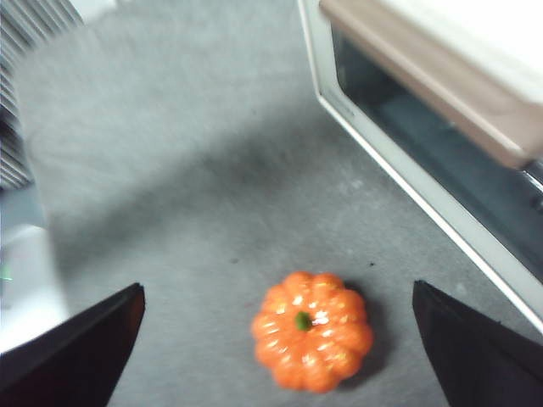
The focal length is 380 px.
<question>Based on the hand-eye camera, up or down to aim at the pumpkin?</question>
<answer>down</answer>
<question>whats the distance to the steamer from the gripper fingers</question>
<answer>22.1 cm</answer>
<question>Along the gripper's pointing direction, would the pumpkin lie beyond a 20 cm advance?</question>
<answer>no</answer>
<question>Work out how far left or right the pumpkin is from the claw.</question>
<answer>right 2.2 cm</answer>
